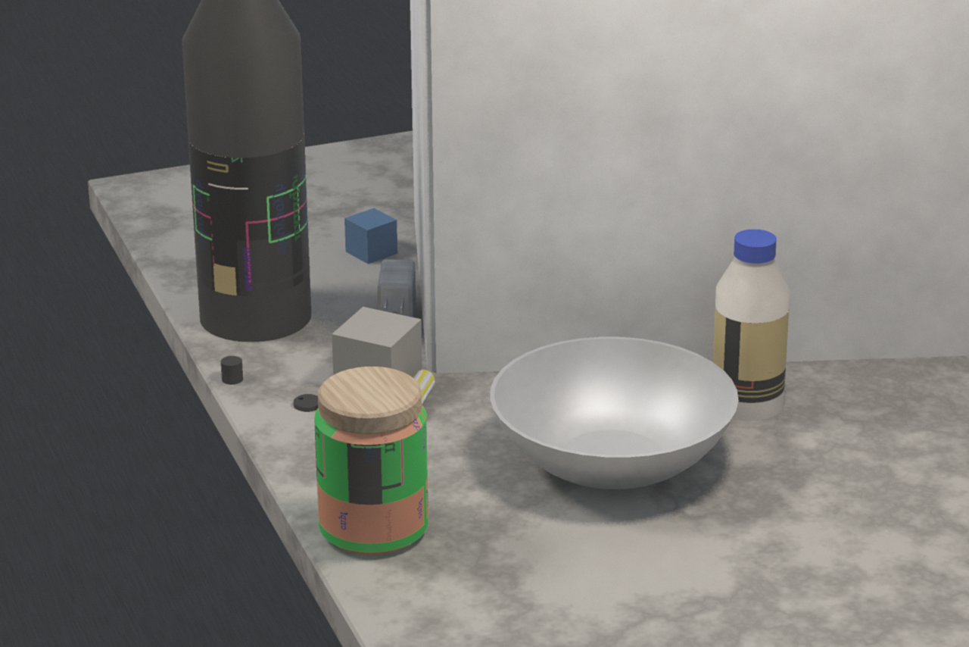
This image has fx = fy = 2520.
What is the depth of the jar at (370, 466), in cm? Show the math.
Real span ≈ 12.4 cm
Endpoints: (369, 366), (372, 554)
Apparent span = sqrt((372 - 369)^2 + (554 - 366)^2) = 188 px
Depth = focal length * real span / apparent span = 2520 * 12.4 / 188 = 166.2 cm
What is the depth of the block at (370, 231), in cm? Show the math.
Real span ≈ 4.5 cm
Endpoints: (370, 209), (372, 262)
Apparent span = sqrt((372 - 370)^2 + (262 - 209)^2) = 53 px
Depth = focal length * real span / apparent span = 2520 * 4.5 / 53 = 214.0 cm
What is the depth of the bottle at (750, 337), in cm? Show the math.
Real span ≈ 14.1 cm
Endpoints: (746, 420), (756, 229)
Apparent span = sqrt((756 - 746)^2 + (420 - 229)^2) = 191 px
Depth = focal length * real span / apparent span = 2520 * 14.1 / 191 = 186.0 cm
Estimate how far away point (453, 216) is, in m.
1.842
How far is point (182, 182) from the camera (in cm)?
221.4
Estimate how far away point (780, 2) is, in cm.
178.1
